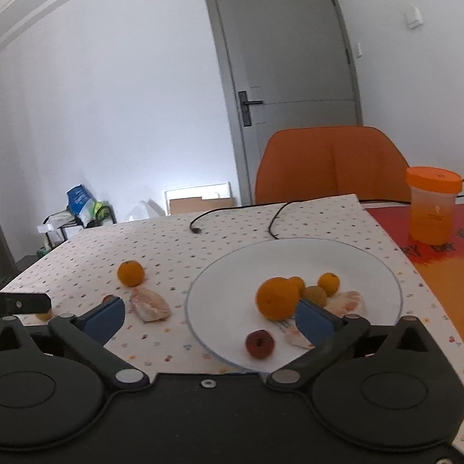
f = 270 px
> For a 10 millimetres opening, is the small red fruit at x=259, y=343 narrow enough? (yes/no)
no
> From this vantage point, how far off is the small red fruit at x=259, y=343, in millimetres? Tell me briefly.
The distance from the camera to the small red fruit at x=259, y=343 is 203 millimetres.
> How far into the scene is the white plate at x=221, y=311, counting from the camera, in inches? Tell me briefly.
The distance between the lens and the white plate at x=221, y=311 is 10.3 inches.
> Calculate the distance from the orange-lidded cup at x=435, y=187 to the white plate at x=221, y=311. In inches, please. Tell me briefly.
Between the orange-lidded cup at x=435, y=187 and the white plate at x=221, y=311, the distance is 13.3 inches.
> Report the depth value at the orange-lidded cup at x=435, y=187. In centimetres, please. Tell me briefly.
Looking through the camera, the orange-lidded cup at x=435, y=187 is about 26.7 centimetres away.
